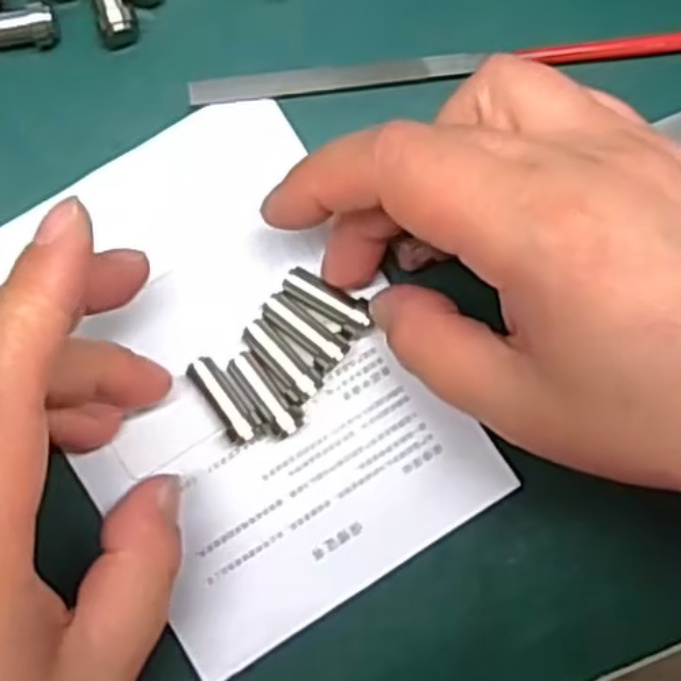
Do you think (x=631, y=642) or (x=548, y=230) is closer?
(x=548, y=230)

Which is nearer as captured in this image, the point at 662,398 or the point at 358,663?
the point at 662,398

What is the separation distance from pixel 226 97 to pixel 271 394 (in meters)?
0.087

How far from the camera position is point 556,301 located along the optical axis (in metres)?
0.190

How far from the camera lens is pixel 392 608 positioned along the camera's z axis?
0.256m

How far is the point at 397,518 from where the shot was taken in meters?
0.255

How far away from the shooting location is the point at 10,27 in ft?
0.796

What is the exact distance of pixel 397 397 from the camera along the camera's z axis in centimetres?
25.8

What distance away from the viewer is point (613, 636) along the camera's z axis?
262 mm

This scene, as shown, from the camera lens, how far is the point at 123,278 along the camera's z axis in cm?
21.0

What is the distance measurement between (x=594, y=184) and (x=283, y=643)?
0.147 metres

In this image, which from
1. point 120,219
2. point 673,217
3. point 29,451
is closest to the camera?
point 29,451

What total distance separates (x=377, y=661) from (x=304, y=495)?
52 mm

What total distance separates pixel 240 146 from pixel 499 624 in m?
0.157

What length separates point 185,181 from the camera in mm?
255

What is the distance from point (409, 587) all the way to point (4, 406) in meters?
0.136

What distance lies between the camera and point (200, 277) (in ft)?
0.832

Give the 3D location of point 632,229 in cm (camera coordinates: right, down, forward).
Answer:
(5.9, -2.2, 18.7)

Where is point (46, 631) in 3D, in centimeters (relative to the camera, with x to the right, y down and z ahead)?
(-6.2, 6.1, 18.4)

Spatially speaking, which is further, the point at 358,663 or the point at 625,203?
the point at 358,663

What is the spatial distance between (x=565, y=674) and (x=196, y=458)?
0.123m

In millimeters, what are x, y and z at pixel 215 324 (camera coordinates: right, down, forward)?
(-36, -4, 252)

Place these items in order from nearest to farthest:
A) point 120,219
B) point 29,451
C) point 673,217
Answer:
point 29,451 → point 673,217 → point 120,219
